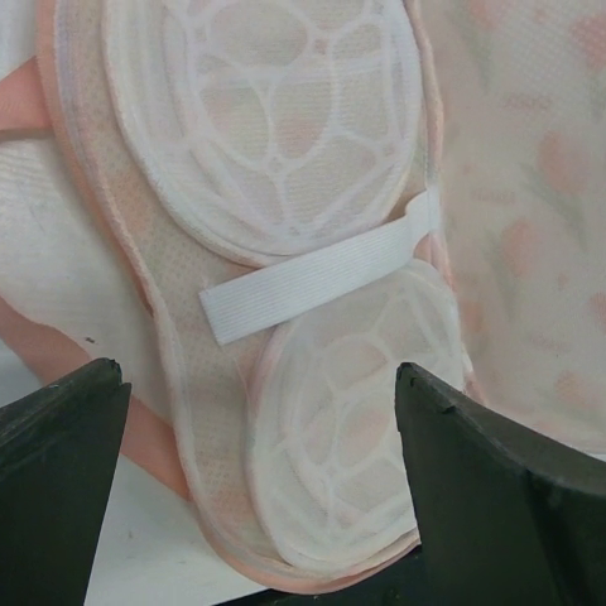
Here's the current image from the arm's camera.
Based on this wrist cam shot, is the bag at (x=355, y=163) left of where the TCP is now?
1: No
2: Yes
1: No
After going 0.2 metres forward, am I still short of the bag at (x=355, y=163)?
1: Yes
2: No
2: No
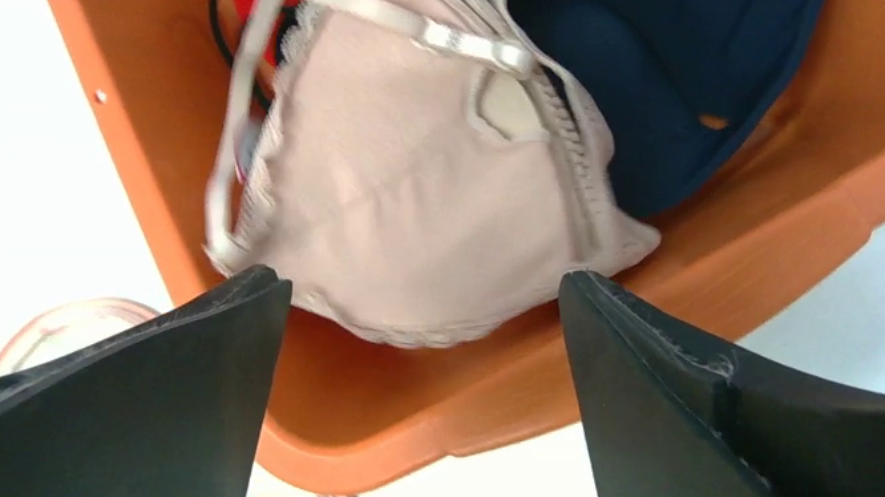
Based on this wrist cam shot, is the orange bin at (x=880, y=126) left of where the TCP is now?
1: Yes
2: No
2: No
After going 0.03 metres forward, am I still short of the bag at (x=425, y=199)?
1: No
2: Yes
2: Yes
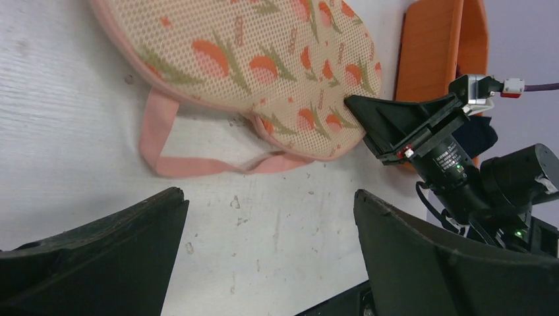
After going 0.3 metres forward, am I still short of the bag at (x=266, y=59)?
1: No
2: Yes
1: No
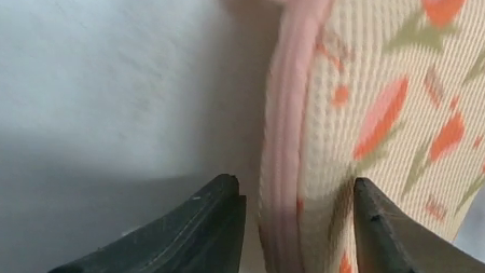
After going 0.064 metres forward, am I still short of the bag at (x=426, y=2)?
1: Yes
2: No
2: No
